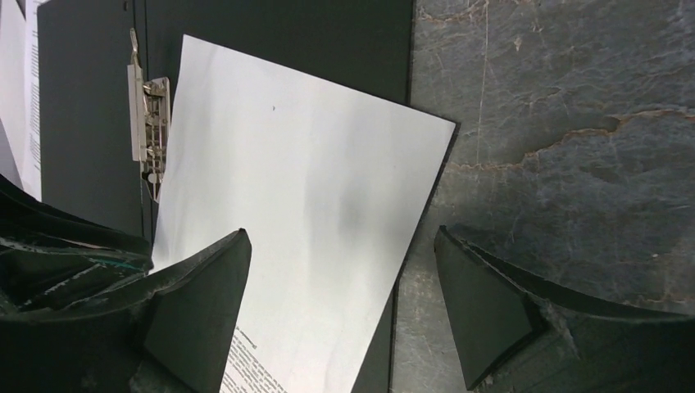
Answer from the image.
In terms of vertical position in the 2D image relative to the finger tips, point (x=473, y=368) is further down.
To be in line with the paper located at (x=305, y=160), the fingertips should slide 0.8in to the left.
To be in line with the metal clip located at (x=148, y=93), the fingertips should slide 6.0in to the left.
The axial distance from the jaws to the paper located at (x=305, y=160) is 2.3in.
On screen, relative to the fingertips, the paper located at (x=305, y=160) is higher.
